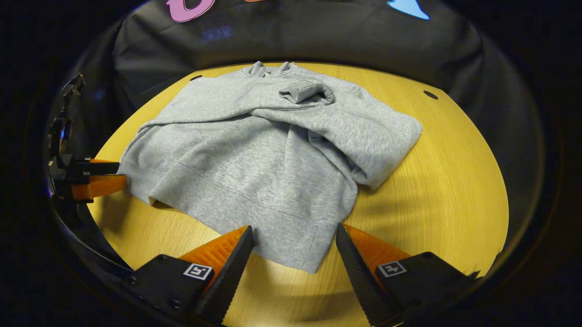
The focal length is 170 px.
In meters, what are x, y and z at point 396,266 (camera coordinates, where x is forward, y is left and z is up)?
(0.060, -0.058, -0.065)

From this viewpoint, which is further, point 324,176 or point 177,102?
point 177,102

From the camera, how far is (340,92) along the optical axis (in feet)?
0.97

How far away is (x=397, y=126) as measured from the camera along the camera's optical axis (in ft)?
0.61

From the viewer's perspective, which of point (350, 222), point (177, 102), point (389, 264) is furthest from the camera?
point (177, 102)

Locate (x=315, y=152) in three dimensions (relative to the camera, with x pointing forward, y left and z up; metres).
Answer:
(0.190, -0.028, 0.014)

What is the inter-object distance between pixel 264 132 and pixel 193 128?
13.3 cm

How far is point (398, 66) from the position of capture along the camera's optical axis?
1.287 ft

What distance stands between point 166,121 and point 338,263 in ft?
1.27

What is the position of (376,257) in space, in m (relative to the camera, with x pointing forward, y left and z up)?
(0.079, -0.054, -0.069)

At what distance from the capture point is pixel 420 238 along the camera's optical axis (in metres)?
0.12

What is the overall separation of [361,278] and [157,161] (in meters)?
0.29

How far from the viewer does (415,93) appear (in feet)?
1.08

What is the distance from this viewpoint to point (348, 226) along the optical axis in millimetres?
131

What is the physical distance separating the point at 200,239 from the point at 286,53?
62.9 centimetres

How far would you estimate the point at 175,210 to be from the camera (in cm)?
15.8

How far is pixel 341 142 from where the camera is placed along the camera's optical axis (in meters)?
0.15

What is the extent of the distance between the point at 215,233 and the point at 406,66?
0.72 meters

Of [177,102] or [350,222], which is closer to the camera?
[350,222]

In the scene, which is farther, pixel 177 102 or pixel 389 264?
pixel 177 102

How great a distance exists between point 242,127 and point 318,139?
4.21 inches

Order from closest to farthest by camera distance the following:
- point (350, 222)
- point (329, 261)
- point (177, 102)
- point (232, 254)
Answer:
point (232, 254) → point (329, 261) → point (350, 222) → point (177, 102)

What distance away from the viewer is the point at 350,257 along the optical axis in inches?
3.69
